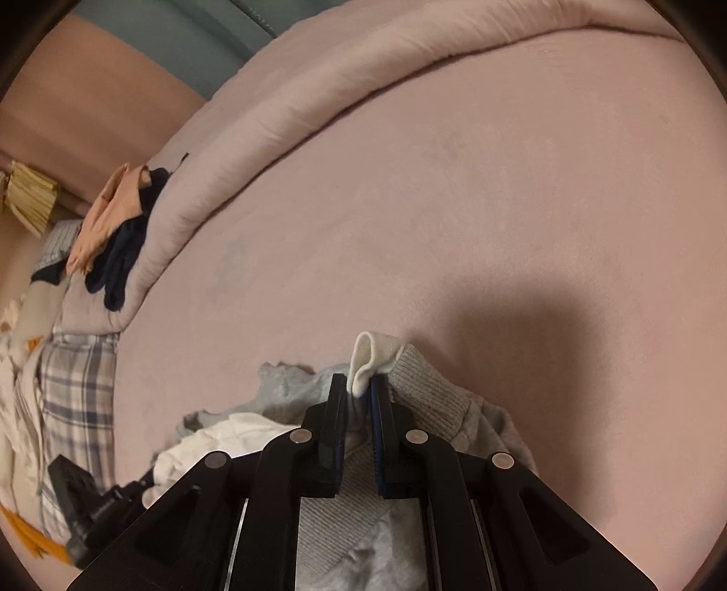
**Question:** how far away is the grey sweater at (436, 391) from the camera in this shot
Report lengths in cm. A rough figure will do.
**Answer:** 12 cm

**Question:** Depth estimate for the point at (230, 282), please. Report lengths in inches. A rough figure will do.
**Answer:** 11 in

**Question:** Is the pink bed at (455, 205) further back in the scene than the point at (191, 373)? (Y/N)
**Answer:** N

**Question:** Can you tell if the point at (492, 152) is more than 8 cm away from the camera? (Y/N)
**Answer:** Y

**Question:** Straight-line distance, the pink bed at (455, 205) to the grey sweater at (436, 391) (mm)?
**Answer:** 118 mm

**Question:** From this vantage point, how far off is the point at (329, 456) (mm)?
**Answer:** 76 mm

